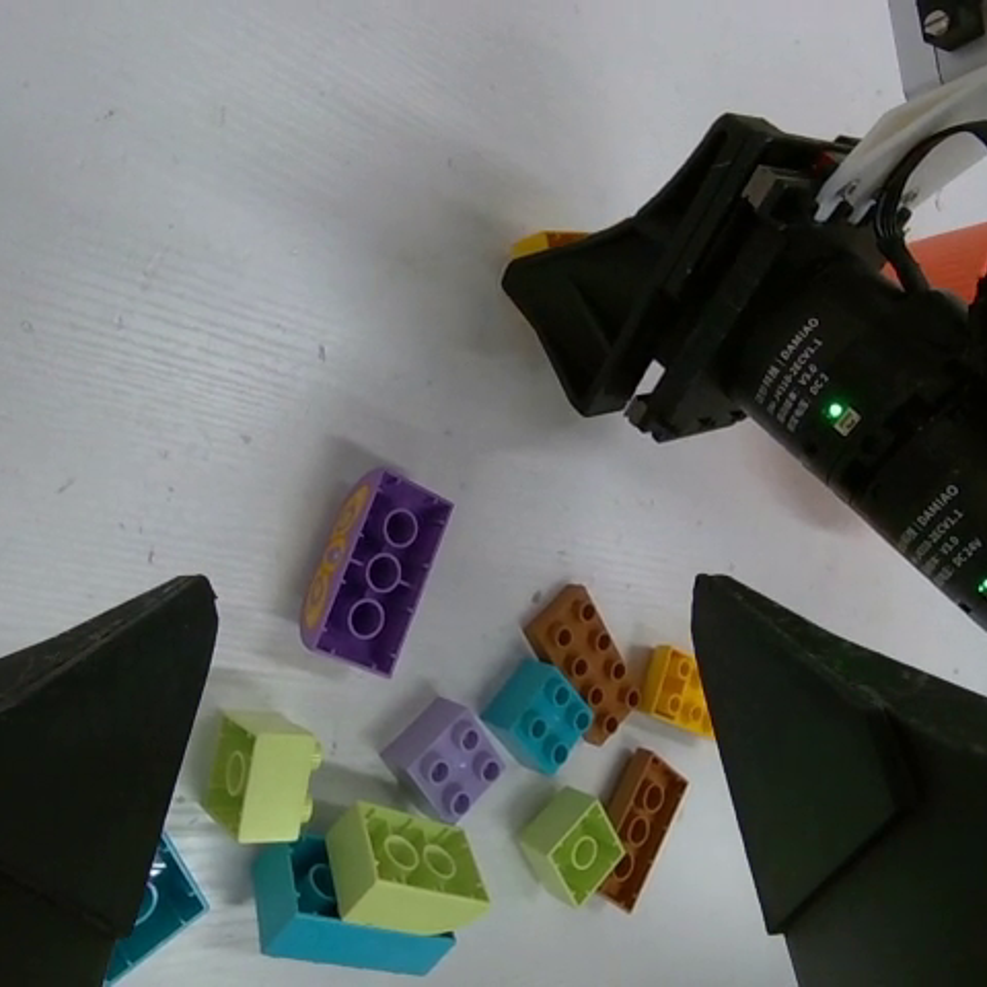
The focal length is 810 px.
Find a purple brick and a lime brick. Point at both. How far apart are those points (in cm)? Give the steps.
Purple brick: pixel (364, 591), depth ≈ 26.8 cm
Lime brick: pixel (406, 874), depth ≈ 25.4 cm
Gap in the image plane ≈ 9.0 cm
Depth gap = 26.8 − 25.4 = 1.4 cm
Total distance = √(gap in the image plane² + depth gap²) = √(9.0² + 1.4²) = 9.1 cm
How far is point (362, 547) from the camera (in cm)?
27.0
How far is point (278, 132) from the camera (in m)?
0.266
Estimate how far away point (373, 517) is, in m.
0.268
